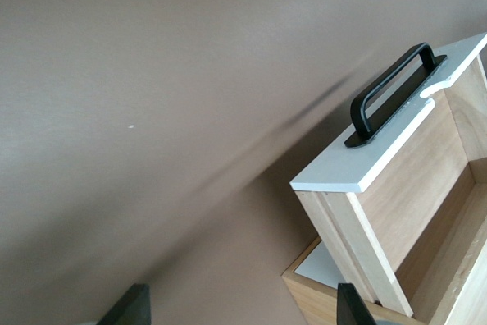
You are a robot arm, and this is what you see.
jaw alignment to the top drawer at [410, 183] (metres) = right 0.197 / up 0.024
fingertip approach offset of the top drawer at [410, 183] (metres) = 0.247
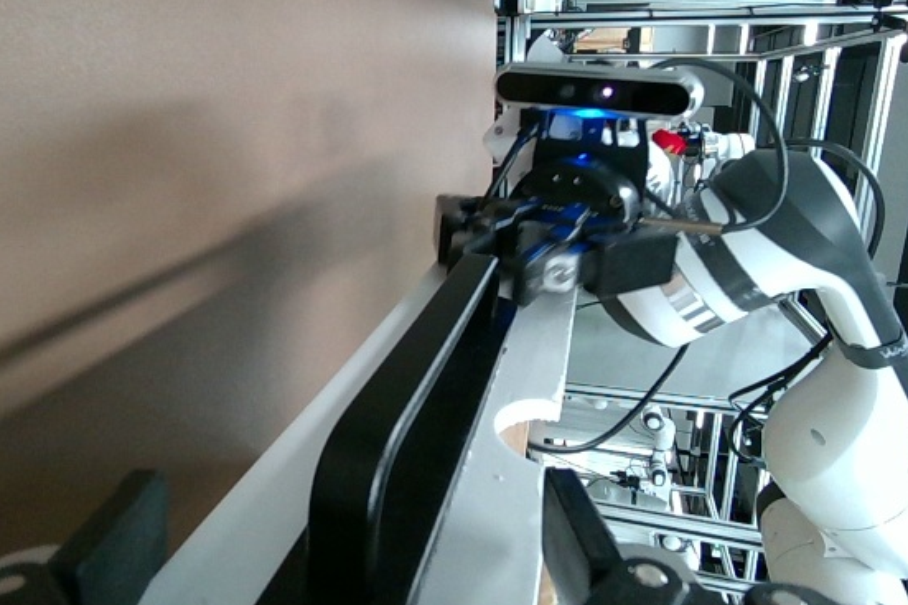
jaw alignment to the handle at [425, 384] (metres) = right 0.017 / up 0.028
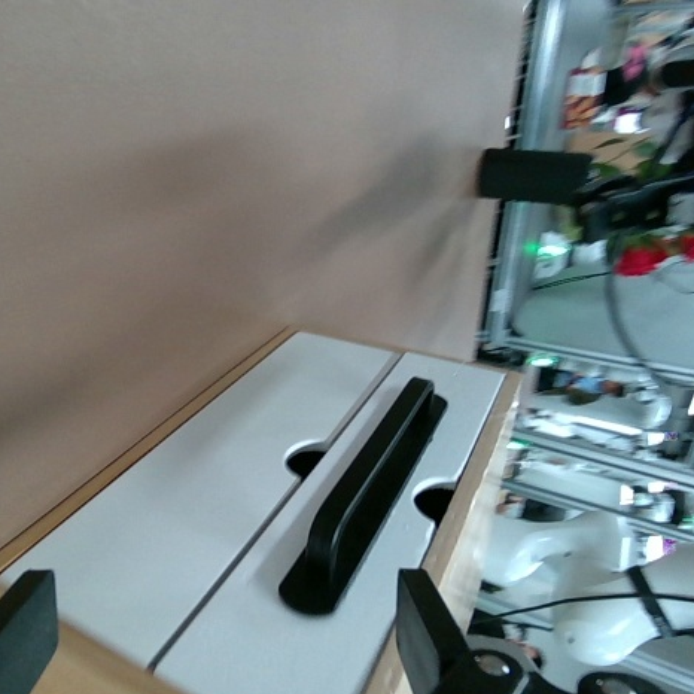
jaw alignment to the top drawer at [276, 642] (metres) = right 0.015 / down 0.070
